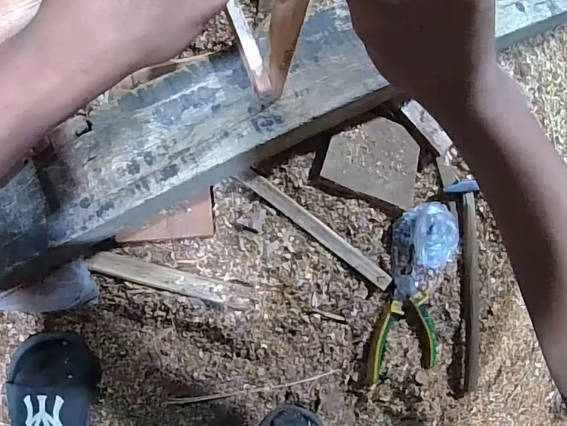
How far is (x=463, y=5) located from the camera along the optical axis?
17.1cm

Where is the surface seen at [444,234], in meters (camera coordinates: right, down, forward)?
(0.205, 0.026, 0.556)

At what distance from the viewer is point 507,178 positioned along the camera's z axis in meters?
0.225

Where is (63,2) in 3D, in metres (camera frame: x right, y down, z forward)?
(-0.080, -0.080, 0.144)

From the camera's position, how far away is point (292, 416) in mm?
542

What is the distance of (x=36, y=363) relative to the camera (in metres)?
0.473

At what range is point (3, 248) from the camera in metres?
0.409

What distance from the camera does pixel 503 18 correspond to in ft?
1.662

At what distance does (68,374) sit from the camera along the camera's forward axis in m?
0.478

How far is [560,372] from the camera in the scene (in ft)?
0.825

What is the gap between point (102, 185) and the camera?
427 mm

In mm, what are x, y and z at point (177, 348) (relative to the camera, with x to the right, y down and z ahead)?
(-127, 164, 529)
